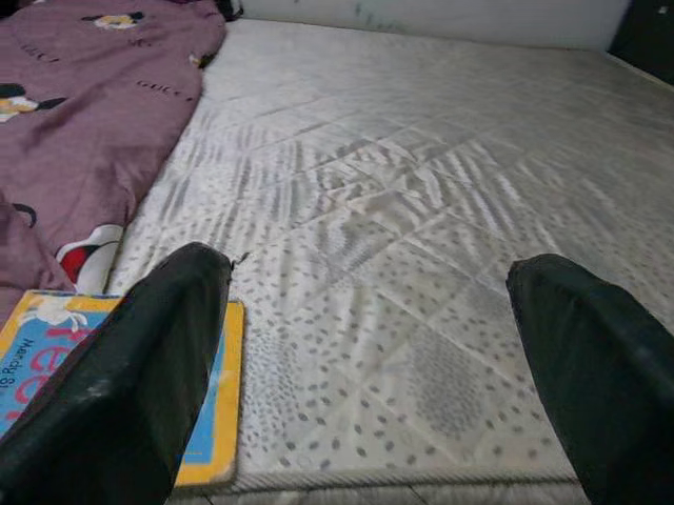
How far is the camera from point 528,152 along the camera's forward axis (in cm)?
74.6

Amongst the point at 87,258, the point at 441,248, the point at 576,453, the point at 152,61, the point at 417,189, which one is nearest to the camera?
the point at 576,453

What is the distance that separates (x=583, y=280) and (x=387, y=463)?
0.889ft

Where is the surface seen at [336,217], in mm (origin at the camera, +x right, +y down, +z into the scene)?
(-1, -38, 533)

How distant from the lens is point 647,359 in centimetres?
6.2

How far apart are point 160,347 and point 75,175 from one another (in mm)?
515

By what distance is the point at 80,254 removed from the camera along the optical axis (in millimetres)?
404

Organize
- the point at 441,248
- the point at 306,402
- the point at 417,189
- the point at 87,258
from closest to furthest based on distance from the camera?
the point at 306,402
the point at 87,258
the point at 441,248
the point at 417,189

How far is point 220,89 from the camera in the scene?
81.9 cm

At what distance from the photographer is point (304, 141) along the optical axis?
688mm

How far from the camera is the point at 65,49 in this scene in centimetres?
83.3

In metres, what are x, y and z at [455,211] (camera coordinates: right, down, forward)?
(0.157, -0.048, 0.569)

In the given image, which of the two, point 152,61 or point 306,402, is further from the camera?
point 152,61

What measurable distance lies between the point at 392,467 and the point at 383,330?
123mm

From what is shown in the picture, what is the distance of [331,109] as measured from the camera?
0.800 m

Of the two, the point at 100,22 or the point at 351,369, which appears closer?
the point at 351,369

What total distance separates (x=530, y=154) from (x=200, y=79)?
24.22 inches

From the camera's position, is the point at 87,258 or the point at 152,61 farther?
the point at 152,61

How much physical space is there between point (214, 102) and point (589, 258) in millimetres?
648

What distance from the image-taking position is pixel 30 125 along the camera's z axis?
584mm

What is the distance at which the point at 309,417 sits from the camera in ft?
1.076

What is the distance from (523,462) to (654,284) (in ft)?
1.023

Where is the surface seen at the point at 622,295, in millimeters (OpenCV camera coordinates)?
(50, 8, 74)
